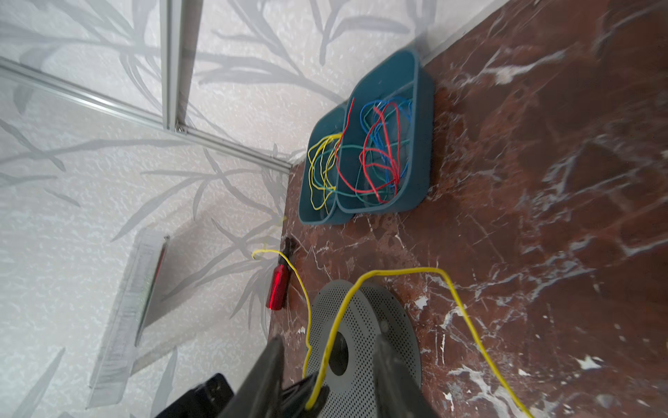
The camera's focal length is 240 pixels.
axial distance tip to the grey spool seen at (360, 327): 15.9cm
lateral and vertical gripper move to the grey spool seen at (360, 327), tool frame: 5.1cm right / 19.1cm down
